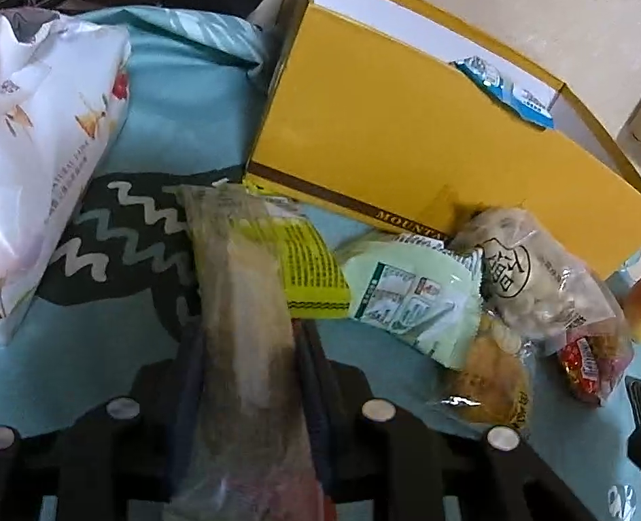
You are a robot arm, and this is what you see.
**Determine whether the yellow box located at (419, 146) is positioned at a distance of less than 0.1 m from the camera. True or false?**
False

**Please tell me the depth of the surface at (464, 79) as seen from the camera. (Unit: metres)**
Its depth is about 0.195 m.

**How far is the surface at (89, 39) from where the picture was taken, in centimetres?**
Close to 17.5 cm.

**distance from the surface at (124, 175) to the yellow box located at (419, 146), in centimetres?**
It comes to 17.1 cm.

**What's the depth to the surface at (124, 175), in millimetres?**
218 mm, roughly.

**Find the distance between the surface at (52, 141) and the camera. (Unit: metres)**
Estimated at 0.152 m.

